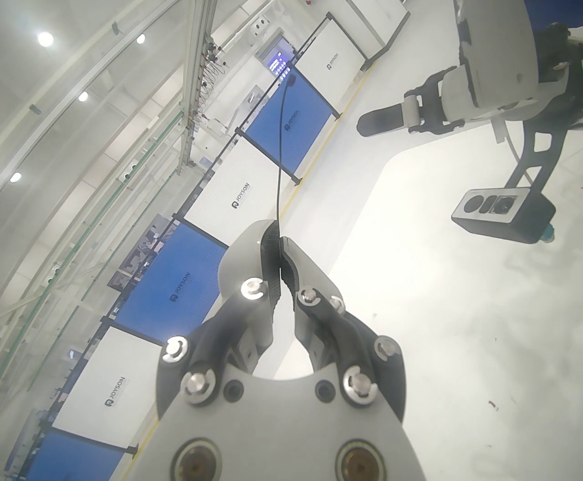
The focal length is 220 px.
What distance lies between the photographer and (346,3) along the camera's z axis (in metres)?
3.105

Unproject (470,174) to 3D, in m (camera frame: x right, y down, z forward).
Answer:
(0.374, -0.131, 0.417)

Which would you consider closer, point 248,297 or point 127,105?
point 248,297

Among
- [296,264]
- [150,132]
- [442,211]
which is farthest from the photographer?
[150,132]

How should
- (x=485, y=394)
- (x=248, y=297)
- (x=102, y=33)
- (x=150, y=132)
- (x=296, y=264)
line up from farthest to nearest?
1. (x=150, y=132)
2. (x=102, y=33)
3. (x=485, y=394)
4. (x=296, y=264)
5. (x=248, y=297)

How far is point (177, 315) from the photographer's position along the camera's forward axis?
9.158 feet

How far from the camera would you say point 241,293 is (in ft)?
0.288

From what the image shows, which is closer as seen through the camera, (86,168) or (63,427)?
(63,427)

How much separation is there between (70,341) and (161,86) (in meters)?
5.284

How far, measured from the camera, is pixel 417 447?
0.257 metres

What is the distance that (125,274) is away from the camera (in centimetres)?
400.5

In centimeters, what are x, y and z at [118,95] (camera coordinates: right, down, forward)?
(-327.0, -286.8, 407.0)

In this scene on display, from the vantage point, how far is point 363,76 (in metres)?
3.709

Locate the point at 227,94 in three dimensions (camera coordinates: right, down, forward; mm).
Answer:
(-1162, -3063, 4469)

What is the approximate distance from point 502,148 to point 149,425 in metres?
3.930

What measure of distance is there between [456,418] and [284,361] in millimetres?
363

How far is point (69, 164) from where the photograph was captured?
12.592 ft

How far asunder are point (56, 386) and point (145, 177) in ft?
13.078

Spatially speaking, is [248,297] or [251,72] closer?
[248,297]

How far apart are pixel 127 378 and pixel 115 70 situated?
5.096m

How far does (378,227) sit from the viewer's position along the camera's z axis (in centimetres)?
54.2

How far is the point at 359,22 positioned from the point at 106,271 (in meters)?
6.252

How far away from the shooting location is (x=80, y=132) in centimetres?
384.5
